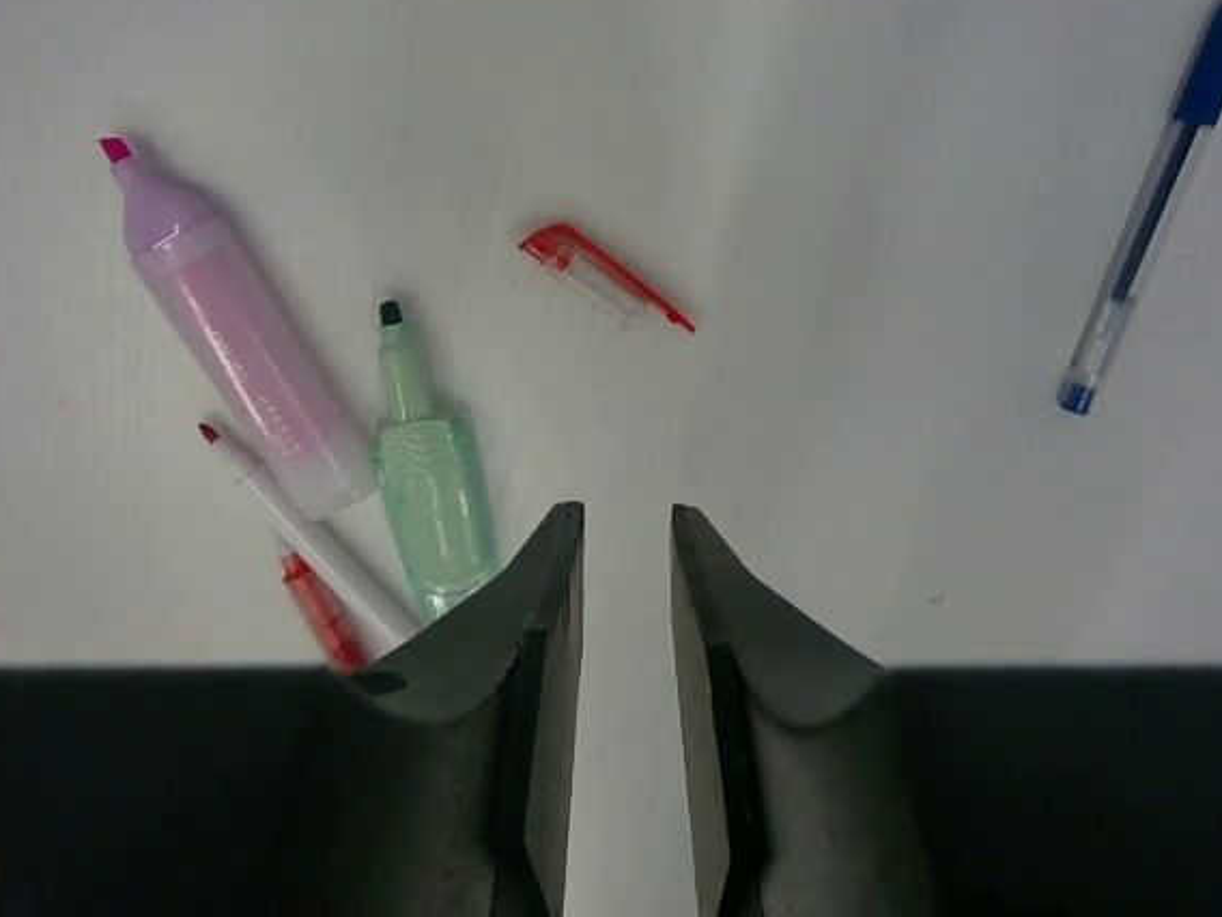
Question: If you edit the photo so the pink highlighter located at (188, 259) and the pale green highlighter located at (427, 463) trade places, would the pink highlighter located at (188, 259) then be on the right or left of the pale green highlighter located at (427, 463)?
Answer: Right

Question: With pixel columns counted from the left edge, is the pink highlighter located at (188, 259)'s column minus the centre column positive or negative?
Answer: Negative

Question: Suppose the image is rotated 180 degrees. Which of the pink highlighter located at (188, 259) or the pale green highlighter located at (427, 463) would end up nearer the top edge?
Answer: The pale green highlighter

